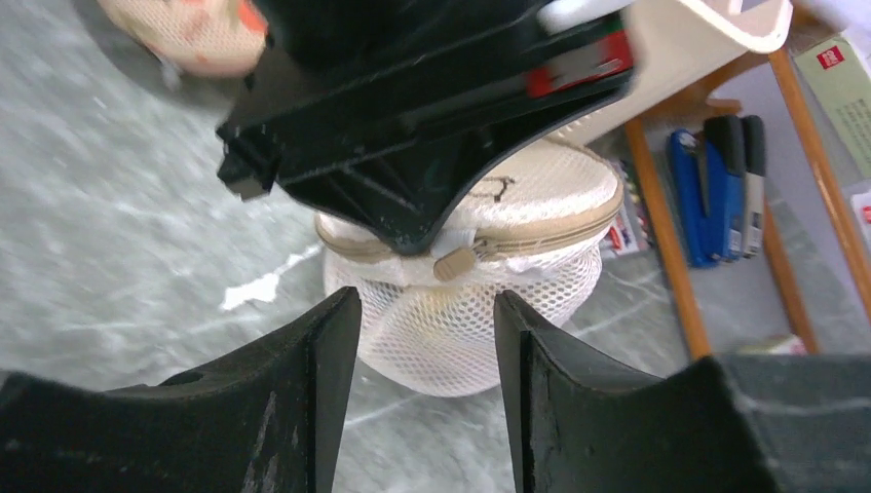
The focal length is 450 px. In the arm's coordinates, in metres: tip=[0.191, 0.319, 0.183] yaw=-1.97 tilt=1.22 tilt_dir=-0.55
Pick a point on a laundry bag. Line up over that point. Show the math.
Laundry bag: at (524, 230)
Going straight down, the gripper lands at: (340, 346)
Offset right in the picture: about 0.045 m
Offset up in the picture: about 0.034 m
Picture right, in the arm's axes = (cos(yaw), sin(yaw)) = (cos(-1.97), sin(-1.97)) = (-0.389, -0.921)
Picture up, in the arm's axes = (-sin(yaw), cos(yaw)) = (0.921, -0.389)
Move = offset right * picture right + offset up * picture up = 0.045 * (-0.389, -0.921) + 0.034 * (0.921, -0.389) = (0.014, -0.055) m
Goal = tip + move = (0.191, 0.319) + (0.014, -0.055) = (0.205, 0.264) m
Distance to move = sqrt(0.014^2 + (-0.055)^2) = 0.057 m
Lined up before moving (within 0.02 m)? 0.057 >= 0.02, so no
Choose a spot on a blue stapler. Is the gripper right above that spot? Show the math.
Blue stapler: at (709, 164)
Going straight down, the gripper lands at: (340, 346)
Offset right in the picture: about 0.342 m
Offset up in the picture: about 0.187 m
Picture right, in the arm's axes = (cos(yaw), sin(yaw)) = (cos(-1.97), sin(-1.97)) = (-0.389, -0.921)
Picture up, in the arm's axes = (-sin(yaw), cos(yaw)) = (0.921, -0.389)
Move = offset right * picture right + offset up * picture up = 0.342 * (-0.389, -0.921) + 0.187 * (0.921, -0.389) = (0.039, -0.388) m
Goal = tip + move = (0.191, 0.319) + (0.039, -0.388) = (0.230, -0.069) m
Distance to move = sqrt(0.039^2 + (-0.388)^2) = 0.390 m
Lined up (within 0.02 m)? 0.390 >= 0.02, so no
